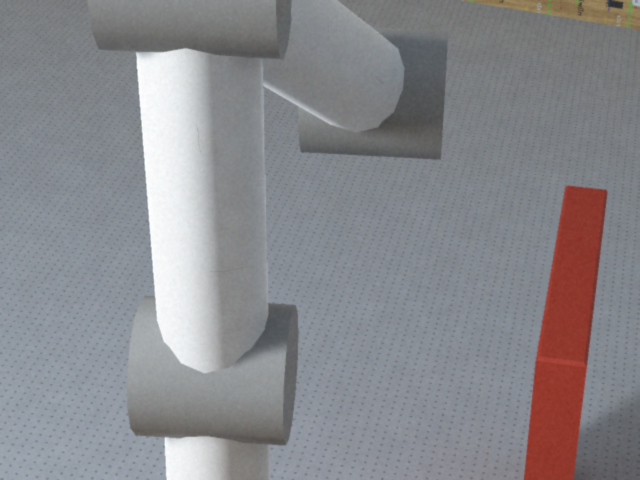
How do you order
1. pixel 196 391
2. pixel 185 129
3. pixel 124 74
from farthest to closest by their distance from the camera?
pixel 124 74 > pixel 196 391 > pixel 185 129

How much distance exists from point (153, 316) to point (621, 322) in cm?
199.7

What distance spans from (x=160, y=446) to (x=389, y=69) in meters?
1.616

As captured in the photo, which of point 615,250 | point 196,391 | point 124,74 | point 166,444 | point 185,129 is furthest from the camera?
point 124,74

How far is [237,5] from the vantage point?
27.06 inches

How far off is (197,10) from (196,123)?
6.7 cm

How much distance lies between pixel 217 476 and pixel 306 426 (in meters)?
1.599

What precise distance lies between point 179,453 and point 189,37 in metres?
0.276

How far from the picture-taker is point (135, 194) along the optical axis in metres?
3.132

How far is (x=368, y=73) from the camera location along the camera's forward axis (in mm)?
854

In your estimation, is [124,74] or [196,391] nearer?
[196,391]

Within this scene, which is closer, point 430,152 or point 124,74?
point 430,152

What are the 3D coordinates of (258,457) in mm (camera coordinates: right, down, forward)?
(-36, 126, 881)

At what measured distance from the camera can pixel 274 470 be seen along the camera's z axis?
2.364m

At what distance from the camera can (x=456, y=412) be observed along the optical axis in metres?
2.499

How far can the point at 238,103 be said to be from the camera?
0.740m

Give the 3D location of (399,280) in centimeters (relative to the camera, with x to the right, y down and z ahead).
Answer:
(14.9, 7.6, 285.4)

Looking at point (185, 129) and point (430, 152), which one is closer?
point (185, 129)

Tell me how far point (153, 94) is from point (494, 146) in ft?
8.686

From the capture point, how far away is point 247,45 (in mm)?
706

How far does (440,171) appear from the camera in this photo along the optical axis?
323.7 cm

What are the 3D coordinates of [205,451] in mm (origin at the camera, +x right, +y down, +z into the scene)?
(-65, 120, 863)

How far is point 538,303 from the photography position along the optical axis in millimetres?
2790
